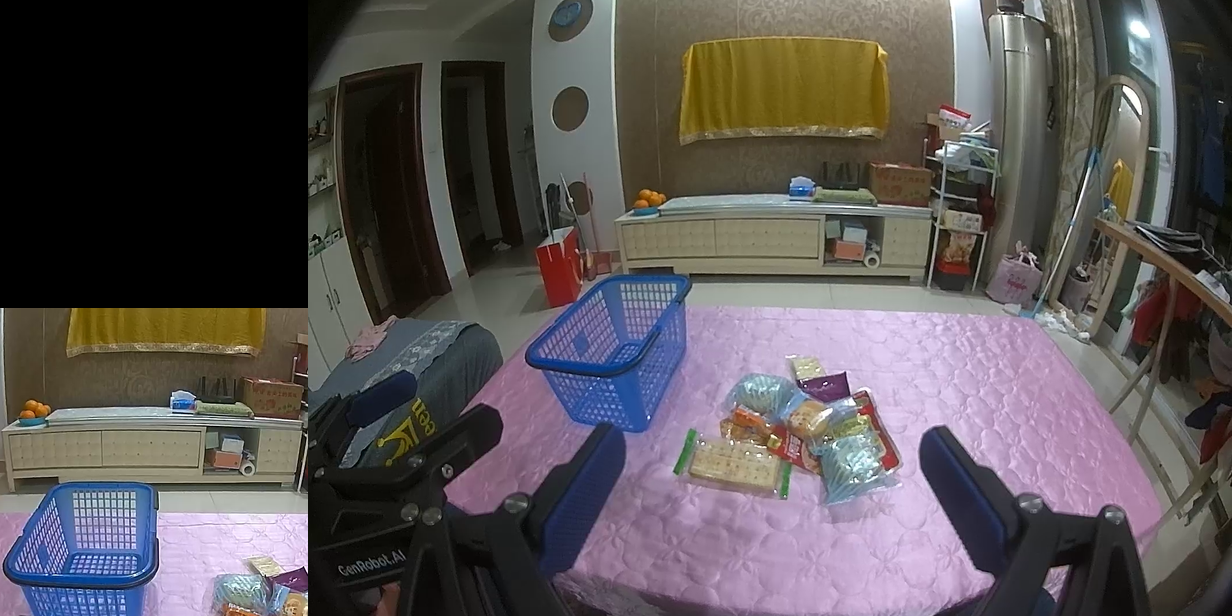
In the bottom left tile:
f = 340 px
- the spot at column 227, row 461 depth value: 1.89m.
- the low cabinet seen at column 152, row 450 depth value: 1.83m.
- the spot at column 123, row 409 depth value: 1.98m.
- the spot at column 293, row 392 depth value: 1.82m.
